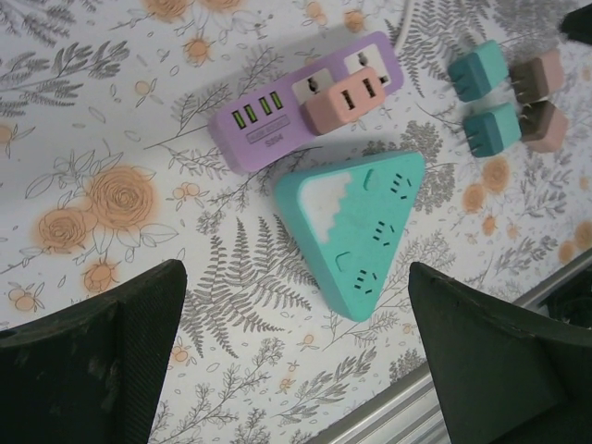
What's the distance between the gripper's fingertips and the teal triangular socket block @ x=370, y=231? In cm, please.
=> 15.1 cm
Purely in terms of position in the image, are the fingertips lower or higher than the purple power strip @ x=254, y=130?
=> lower
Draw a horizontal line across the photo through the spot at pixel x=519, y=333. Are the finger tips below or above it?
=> above
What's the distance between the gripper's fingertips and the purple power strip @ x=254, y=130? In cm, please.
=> 13.4 cm
